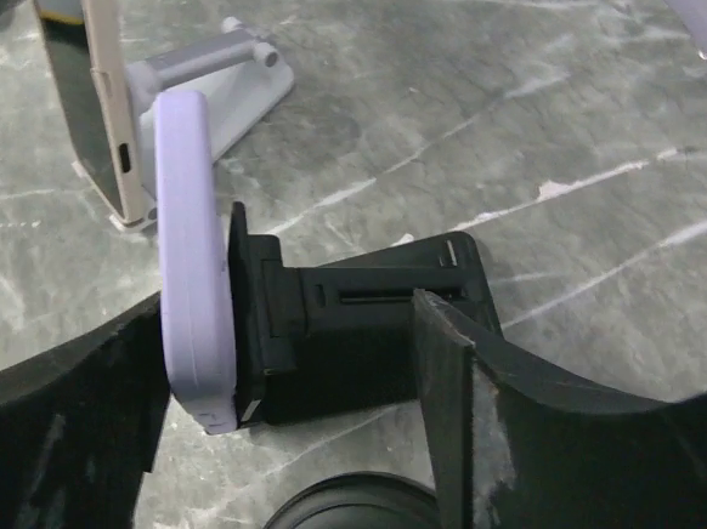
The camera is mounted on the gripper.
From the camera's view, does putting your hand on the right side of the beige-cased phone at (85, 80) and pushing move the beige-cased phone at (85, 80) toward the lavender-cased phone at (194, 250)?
no
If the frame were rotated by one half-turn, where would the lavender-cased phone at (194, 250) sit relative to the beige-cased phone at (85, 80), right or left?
left
